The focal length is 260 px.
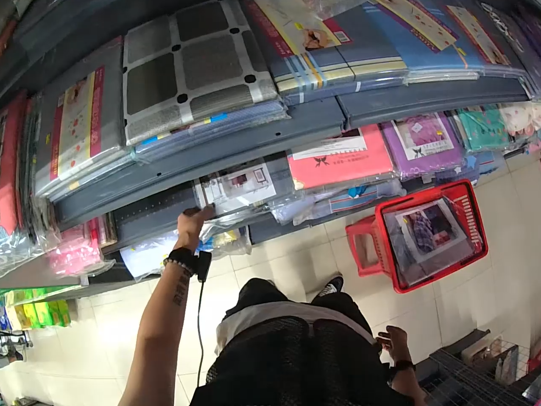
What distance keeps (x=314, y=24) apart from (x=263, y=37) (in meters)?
0.105

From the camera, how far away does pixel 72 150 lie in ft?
1.147

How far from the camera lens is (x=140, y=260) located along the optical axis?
3.396 ft

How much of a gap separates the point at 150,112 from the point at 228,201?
384 mm

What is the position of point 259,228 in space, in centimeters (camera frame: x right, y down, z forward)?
(-6.0, 14.4, 146.6)

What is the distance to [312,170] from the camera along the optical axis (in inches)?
25.80

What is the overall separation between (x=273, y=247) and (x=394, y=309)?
0.877m

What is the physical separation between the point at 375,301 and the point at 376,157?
1120 millimetres

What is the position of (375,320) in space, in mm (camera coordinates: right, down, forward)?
(672, 721, 1428)

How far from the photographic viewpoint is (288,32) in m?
0.396

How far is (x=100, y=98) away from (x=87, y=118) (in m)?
0.043

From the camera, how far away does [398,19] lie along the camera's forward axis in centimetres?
40.4

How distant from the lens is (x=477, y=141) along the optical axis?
672 millimetres

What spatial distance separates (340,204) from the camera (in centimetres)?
135.9

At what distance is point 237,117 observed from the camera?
379mm

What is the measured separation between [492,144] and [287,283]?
125.8 cm

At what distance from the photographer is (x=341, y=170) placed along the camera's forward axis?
0.653 metres

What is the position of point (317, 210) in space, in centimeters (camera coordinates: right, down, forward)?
(24.1, 3.9, 133.5)
